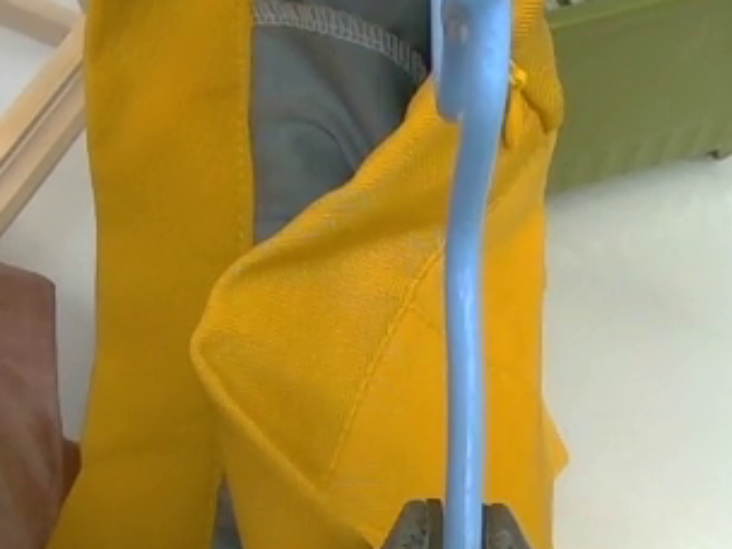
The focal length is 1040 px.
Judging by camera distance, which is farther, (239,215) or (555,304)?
(555,304)

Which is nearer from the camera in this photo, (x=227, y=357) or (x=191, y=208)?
(x=227, y=357)

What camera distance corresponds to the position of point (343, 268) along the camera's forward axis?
173mm

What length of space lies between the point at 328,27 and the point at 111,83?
5.9cm

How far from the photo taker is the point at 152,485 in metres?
0.231

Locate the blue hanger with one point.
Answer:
(468, 311)

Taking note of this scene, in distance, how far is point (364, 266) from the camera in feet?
0.574

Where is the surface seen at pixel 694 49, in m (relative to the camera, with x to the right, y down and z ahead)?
(0.139, -0.095, 0.438)

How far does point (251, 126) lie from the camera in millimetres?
236

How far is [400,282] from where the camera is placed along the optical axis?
0.177 meters

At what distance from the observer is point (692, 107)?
48.4 centimetres

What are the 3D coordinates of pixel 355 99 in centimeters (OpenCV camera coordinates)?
(-0.2, -3.7, 22.9)

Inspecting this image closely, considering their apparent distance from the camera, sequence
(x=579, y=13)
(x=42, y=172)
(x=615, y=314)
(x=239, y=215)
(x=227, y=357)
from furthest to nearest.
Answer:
(x=42, y=172) → (x=615, y=314) → (x=579, y=13) → (x=239, y=215) → (x=227, y=357)

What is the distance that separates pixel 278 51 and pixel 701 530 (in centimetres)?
33.0

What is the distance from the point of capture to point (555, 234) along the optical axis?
54.2cm

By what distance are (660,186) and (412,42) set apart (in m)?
0.358

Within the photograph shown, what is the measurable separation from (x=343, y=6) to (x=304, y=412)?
0.340 ft

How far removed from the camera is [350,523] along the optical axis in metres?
0.150
